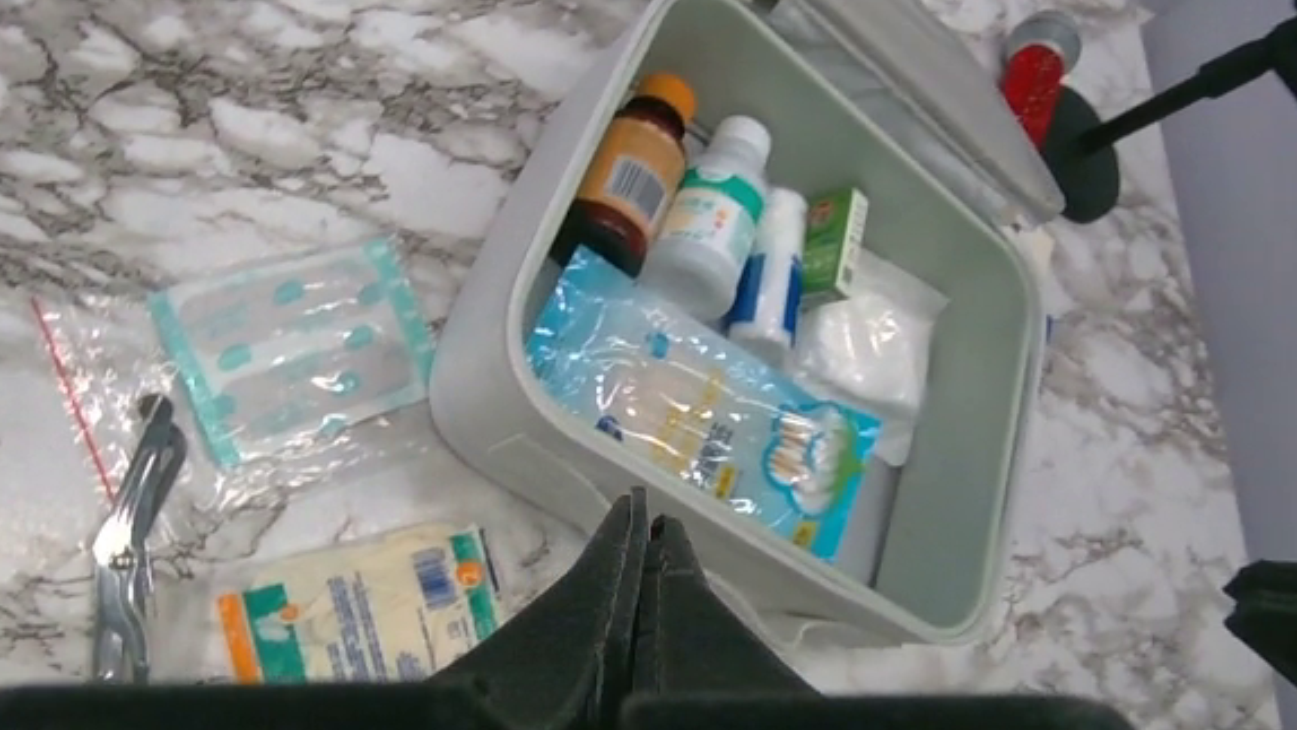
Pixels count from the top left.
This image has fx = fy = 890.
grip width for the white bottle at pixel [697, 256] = 39 mm
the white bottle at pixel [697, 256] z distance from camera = 381 mm
